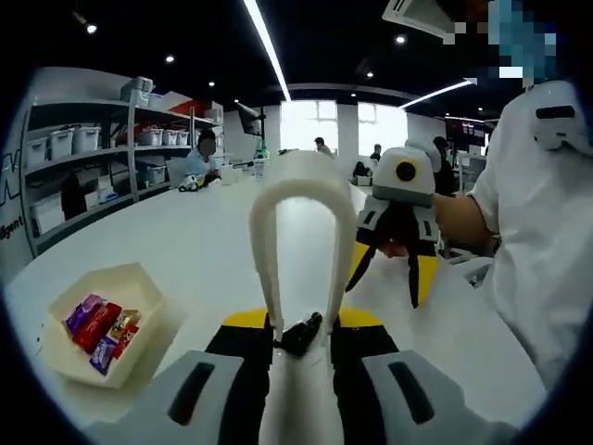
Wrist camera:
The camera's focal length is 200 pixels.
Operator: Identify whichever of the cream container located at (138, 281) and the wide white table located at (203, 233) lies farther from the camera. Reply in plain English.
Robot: It's the wide white table.
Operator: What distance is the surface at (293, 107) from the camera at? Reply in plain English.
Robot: It's 5.070 m away.
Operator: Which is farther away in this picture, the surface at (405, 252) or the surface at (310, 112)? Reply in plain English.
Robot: The surface at (310, 112), I'd say.
